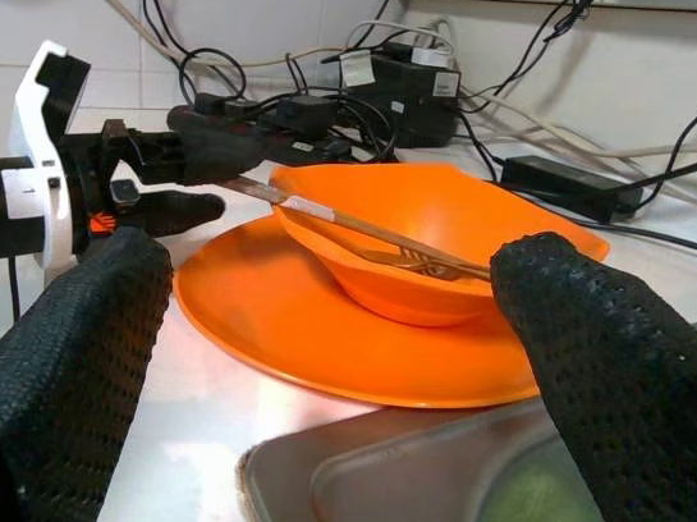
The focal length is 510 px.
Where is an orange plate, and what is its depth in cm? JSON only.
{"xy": [253, 292], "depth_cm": 31.0}
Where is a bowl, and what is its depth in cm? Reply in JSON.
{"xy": [436, 205], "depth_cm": 38.7}
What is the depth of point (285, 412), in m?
0.23
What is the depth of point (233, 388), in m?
0.24
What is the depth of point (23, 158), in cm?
24.8
